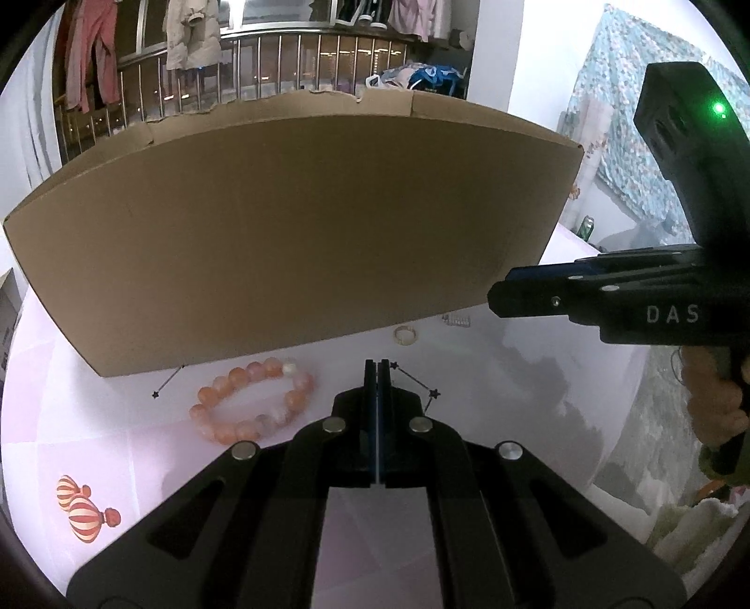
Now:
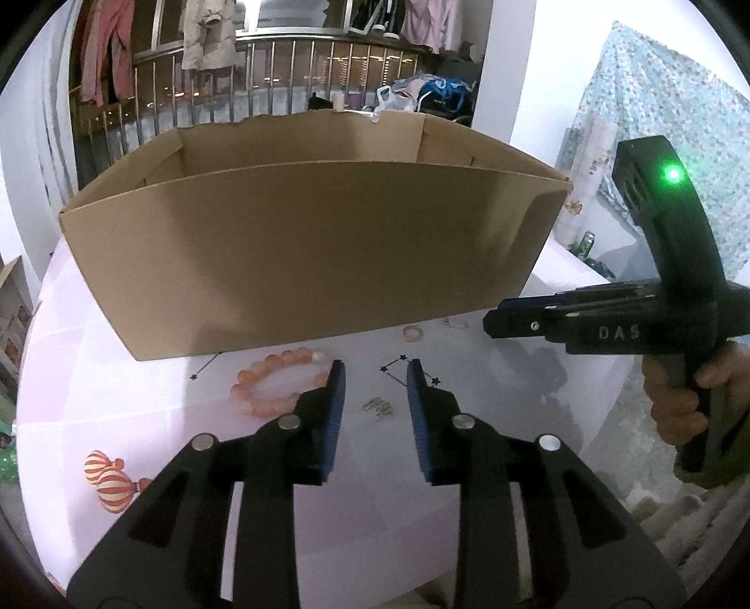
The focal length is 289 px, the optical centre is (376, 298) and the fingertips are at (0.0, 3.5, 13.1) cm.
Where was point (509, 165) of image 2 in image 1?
[511, 128]
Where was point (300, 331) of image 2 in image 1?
[274, 337]
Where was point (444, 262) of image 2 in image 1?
[439, 244]
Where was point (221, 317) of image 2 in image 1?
[185, 321]
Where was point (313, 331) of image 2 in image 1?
[290, 336]
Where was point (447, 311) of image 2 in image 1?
[446, 305]
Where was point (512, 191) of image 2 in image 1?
[517, 153]
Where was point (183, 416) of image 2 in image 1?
[145, 439]
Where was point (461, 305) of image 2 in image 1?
[463, 296]
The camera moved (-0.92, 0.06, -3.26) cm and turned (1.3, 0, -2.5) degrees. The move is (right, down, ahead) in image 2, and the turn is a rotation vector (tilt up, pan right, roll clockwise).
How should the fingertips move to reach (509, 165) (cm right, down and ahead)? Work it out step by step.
In image 1: (511, 128)
Lens distortion: too large to triangulate
Depth by eye: about 19.8 cm
Right of the camera: about 10.8 cm
Down from the camera: about -10.8 cm
Offset = (right, down, depth) - fingertips = (10.8, -10.8, 19.8) - (0.0, 3.5, 13.1) = (10.8, -14.3, 6.7) cm
Between the fingers? no
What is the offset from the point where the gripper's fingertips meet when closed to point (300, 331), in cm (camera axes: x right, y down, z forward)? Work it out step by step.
In image 1: (274, 337)
Lens distortion: too large to triangulate
Depth by eye: about 16.9 cm
Right of the camera: about -4.6 cm
Down from the camera: about 2.0 cm
Offset = (right, down, depth) - fingertips = (-4.6, 2.0, 16.9) - (0.0, 3.5, 13.1) = (-4.6, -1.5, 3.8) cm
Between the fingers? no
